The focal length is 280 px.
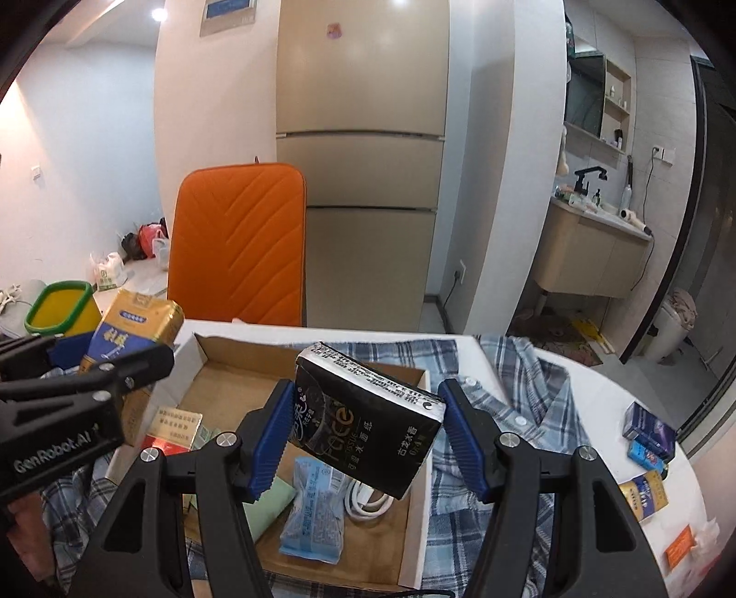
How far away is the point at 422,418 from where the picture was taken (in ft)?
0.30

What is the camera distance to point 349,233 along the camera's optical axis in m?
0.91

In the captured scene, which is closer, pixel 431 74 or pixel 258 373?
pixel 258 373

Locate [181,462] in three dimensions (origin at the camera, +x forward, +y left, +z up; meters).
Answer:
(0.061, 0.055, -0.045)

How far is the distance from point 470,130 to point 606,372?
1.55 metres

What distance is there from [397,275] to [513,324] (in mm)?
958

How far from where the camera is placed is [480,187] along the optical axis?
1.04 m

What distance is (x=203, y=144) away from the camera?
109.3cm

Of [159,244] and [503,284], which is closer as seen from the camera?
[503,284]

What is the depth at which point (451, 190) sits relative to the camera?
1.31 m

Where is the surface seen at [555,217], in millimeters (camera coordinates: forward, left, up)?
(956, -792, 393)

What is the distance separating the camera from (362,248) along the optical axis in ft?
3.08

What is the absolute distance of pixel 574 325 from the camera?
1555 mm

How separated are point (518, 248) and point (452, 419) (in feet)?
3.67

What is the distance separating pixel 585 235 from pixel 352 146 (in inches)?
40.02

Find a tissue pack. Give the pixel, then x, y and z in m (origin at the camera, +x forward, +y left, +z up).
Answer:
(368, 428), at (0.098, 0.000, -0.044)

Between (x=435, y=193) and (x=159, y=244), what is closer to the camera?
(x=435, y=193)

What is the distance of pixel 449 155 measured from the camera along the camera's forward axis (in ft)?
3.96
